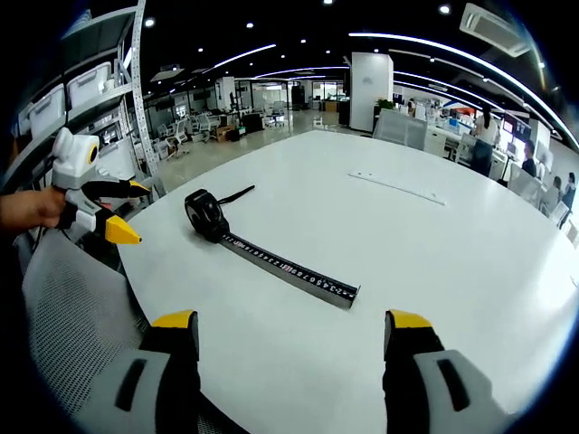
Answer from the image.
### Camera-to-surface at (393, 254) range, in cm? Leave out the unit.
28.9

### Relative to the camera, is the surface at (346, 101) farther off than the surface at (442, 125)?
Yes

### is the surface at (304, 124) closer than 1000 centimeters to the camera
Yes

